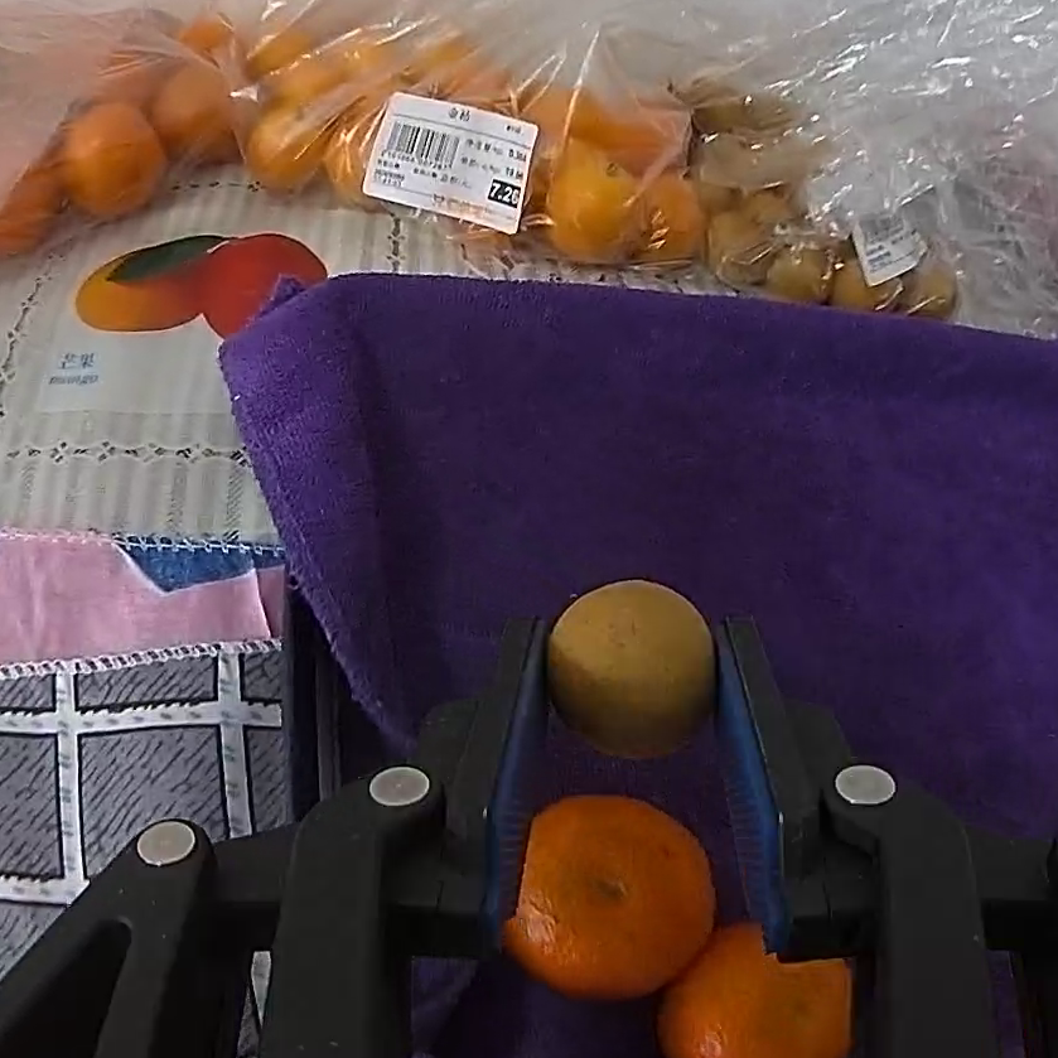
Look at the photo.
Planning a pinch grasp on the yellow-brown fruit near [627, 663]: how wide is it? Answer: 2.4 cm
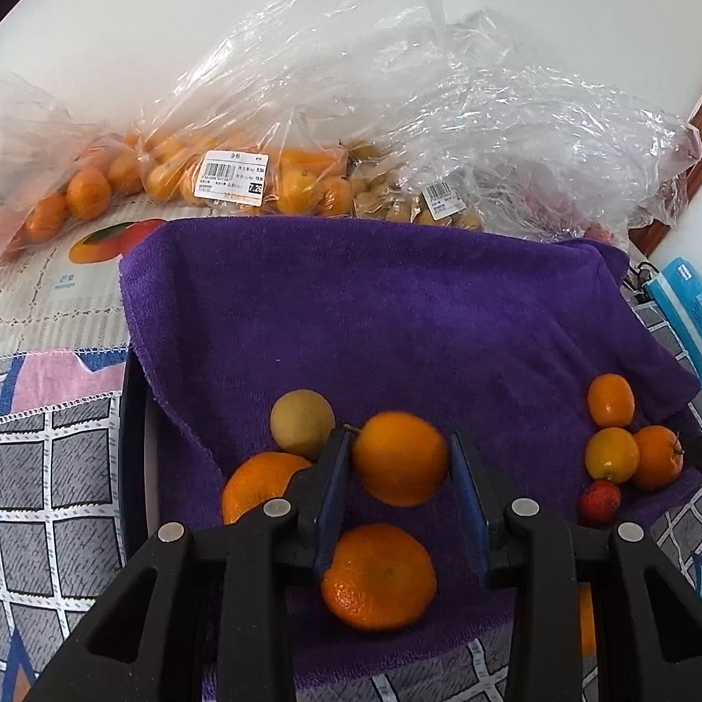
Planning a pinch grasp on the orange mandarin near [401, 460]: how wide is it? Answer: 3.0 cm
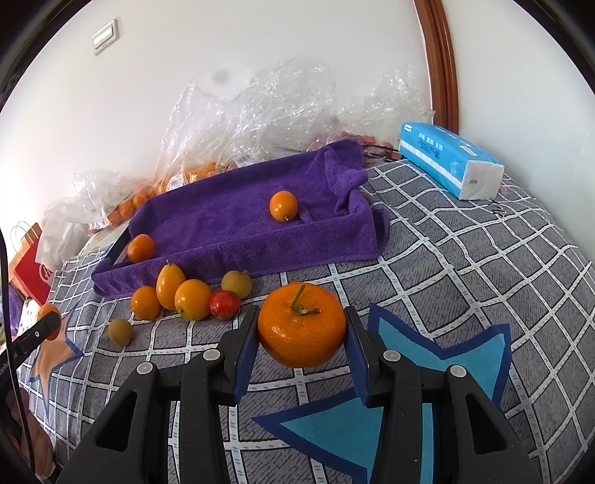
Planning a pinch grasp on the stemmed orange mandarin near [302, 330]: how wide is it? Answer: 4.0 cm
